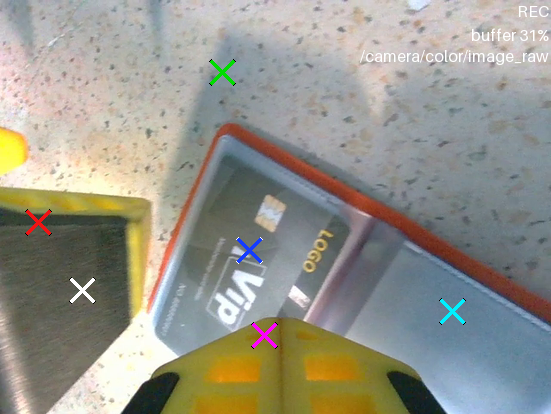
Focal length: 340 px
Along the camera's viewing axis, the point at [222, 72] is 0.132 m out.
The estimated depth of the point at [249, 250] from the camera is 0.134 m.
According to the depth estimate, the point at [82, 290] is 0.083 m from the camera.
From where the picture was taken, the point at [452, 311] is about 0.102 m away.
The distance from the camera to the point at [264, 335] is 0.079 m.
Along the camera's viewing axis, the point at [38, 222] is 0.070 m out.
